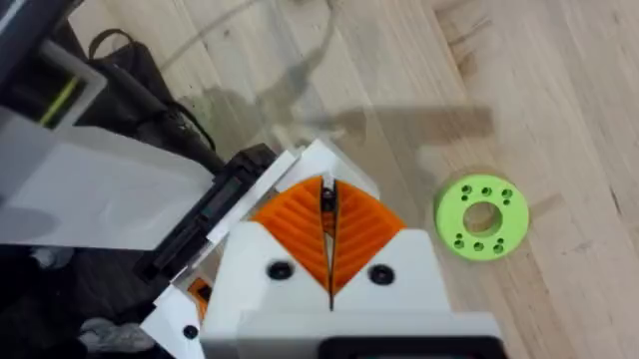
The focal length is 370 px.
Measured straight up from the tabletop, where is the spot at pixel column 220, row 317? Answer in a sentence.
Measured up from the tabletop, the spot at pixel column 220, row 317 is at 32.0 cm.
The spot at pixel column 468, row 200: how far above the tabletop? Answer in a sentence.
Relative to the tabletop, the height of the spot at pixel column 468, row 200 is 1.9 cm.
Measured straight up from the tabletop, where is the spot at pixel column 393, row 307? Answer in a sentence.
Measured up from the tabletop, the spot at pixel column 393, row 307 is at 31.3 cm.
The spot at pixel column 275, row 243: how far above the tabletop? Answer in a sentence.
The spot at pixel column 275, row 243 is 29.6 cm above the tabletop.
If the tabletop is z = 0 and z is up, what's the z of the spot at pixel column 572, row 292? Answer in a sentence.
Relative to the tabletop, the height of the spot at pixel column 572, row 292 is 0.0 cm.
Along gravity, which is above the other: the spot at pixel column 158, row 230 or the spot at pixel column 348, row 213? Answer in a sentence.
The one that's higher is the spot at pixel column 348, row 213.
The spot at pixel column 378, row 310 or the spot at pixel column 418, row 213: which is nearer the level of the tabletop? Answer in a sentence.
The one that's lower is the spot at pixel column 418, row 213.
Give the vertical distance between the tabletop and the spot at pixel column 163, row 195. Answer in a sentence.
The spot at pixel column 163, row 195 is 21.4 cm above the tabletop.
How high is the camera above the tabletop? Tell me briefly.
The camera is 39.2 cm above the tabletop.
